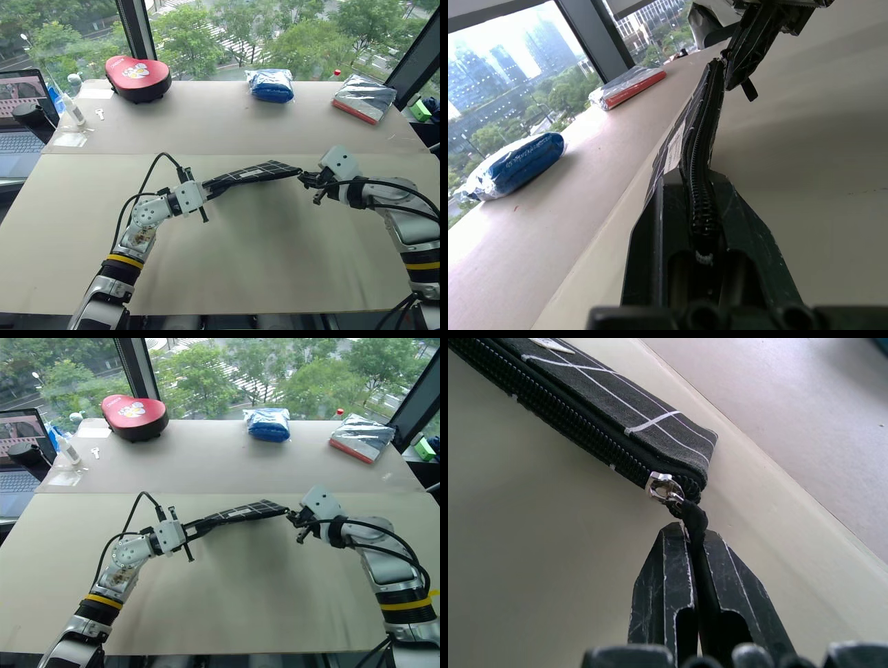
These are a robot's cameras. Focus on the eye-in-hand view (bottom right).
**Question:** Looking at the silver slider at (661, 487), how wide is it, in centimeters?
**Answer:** Probably around 1.3 centimeters.

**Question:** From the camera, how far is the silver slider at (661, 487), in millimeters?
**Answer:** I'd say 89 millimeters.

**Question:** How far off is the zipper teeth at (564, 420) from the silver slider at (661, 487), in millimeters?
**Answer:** The distance is about 38 millimeters.

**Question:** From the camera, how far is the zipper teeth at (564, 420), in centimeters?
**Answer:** Roughly 8.7 centimeters from the viewpoint.

